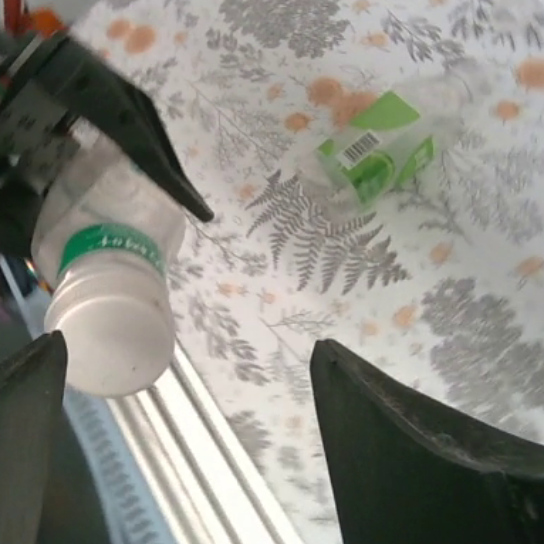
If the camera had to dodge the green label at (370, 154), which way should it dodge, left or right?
left
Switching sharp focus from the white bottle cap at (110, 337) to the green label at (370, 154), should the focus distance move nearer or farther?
farther
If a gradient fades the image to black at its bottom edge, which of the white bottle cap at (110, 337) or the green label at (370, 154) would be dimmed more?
the white bottle cap
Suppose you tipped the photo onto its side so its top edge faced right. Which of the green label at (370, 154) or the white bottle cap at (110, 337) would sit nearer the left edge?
the white bottle cap
